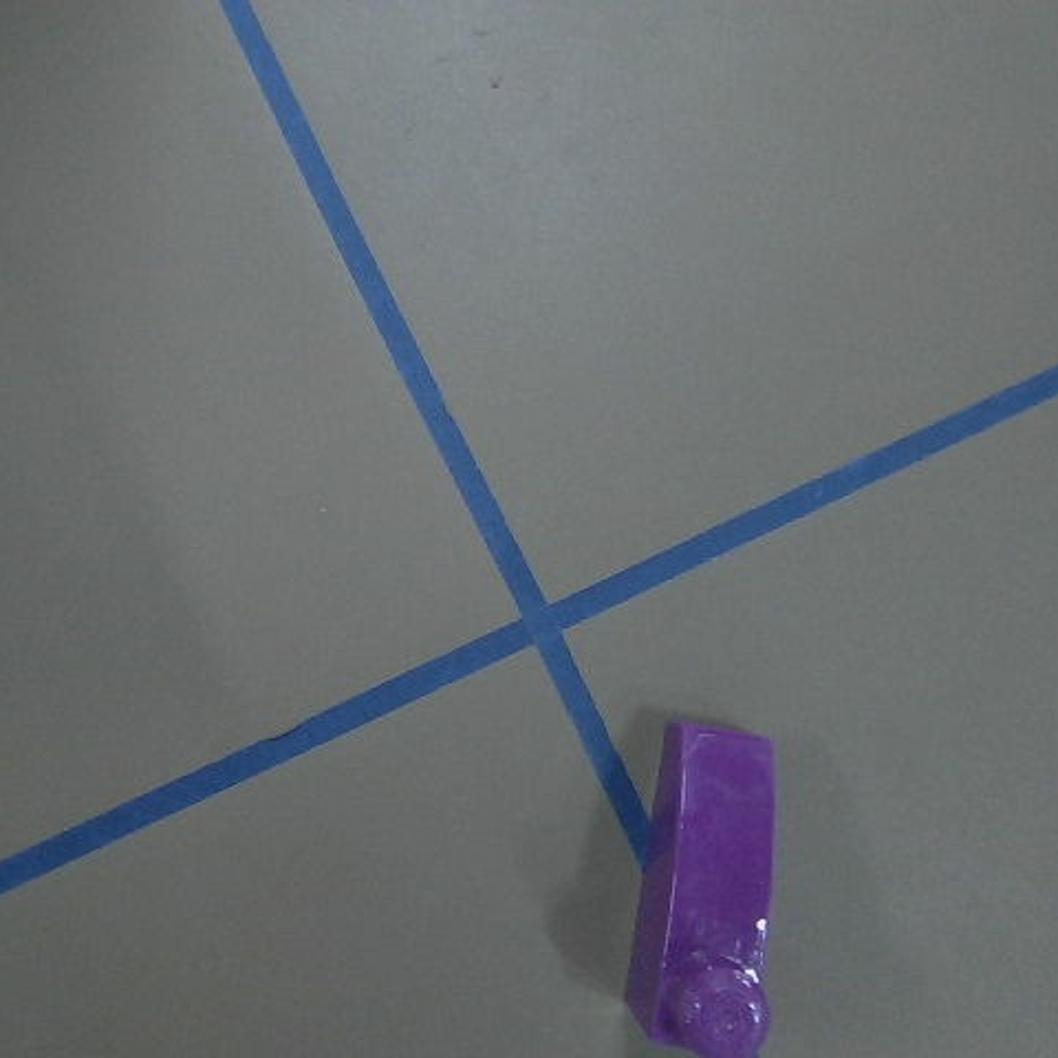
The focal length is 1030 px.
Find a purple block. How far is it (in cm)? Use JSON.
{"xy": [704, 902], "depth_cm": 31.0}
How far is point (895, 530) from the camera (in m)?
0.363
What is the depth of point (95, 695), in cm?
34.9
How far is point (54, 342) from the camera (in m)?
0.365
